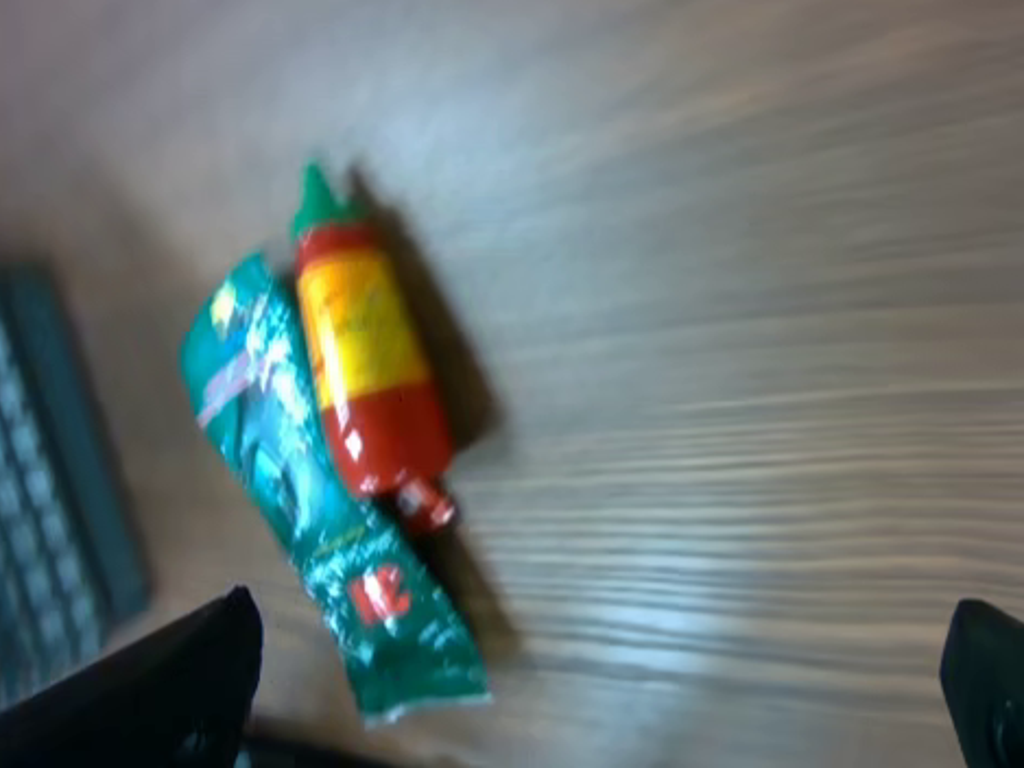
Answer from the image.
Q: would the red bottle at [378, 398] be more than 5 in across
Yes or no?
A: no
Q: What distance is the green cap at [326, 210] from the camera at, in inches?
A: 14.7 in
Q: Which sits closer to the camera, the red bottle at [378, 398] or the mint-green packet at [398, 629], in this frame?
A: the red bottle
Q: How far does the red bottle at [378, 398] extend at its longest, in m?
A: 0.204 m
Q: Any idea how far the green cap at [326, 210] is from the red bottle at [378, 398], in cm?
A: 10.6 cm
